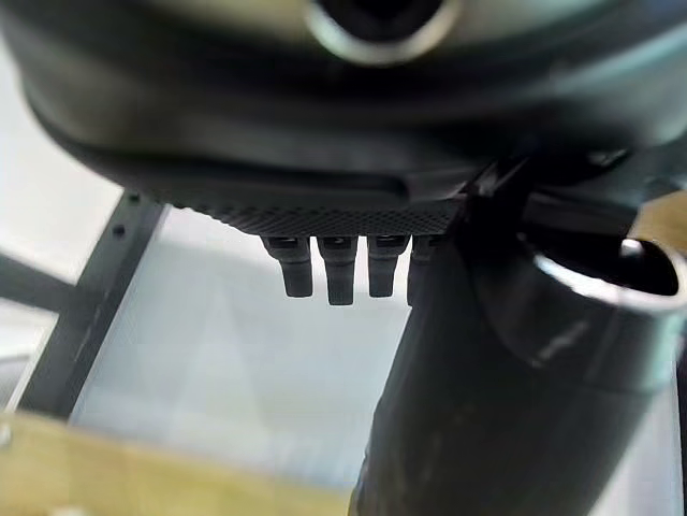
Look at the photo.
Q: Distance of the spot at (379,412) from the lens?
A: Its depth is about 84 millimeters.
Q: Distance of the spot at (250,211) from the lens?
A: Its depth is about 77 millimeters.
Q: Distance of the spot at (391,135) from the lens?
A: Its depth is about 51 millimeters.
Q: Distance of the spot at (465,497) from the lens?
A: Its depth is about 68 millimeters.
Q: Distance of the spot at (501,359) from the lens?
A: Its depth is about 58 millimeters.
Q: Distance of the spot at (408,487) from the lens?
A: Its depth is about 75 millimeters.
